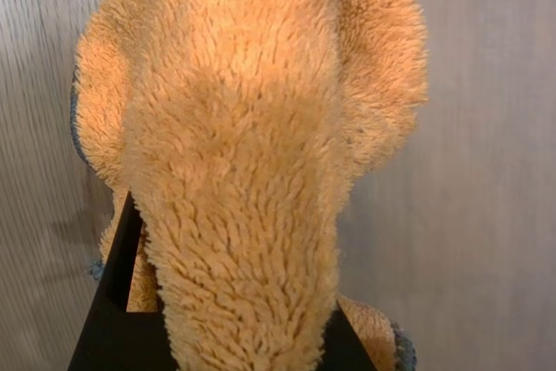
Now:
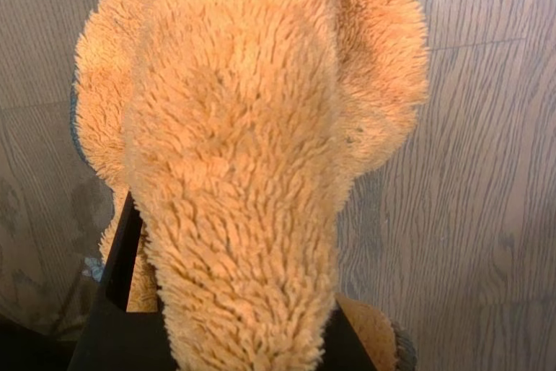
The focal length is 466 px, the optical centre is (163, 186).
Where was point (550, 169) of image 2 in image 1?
out of view
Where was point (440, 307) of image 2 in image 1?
out of view
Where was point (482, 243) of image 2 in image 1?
out of view
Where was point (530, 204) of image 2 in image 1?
out of view
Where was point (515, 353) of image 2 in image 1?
out of view
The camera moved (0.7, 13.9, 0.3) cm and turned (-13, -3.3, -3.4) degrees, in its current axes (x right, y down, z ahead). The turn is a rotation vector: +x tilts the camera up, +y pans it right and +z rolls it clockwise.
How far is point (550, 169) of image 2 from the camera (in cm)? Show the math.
Match in image 1: out of view, so can't triangulate
Depth by eye ~ 48.8 cm
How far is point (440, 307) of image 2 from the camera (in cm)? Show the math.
Match in image 1: out of view, so can't triangulate
Depth by eye ~ 56.3 cm
